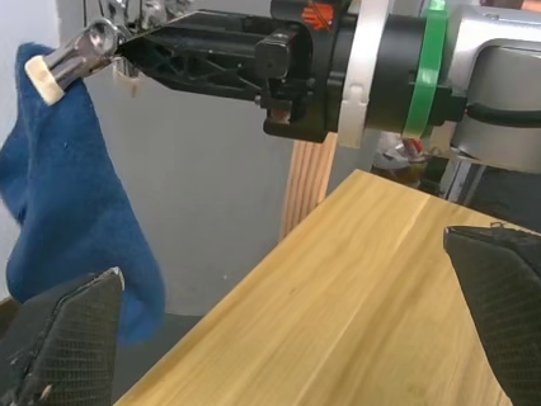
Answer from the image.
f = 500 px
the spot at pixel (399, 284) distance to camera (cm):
42.7
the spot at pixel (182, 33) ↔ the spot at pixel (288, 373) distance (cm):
23.9
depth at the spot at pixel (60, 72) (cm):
20.8
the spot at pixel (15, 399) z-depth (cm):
5.9
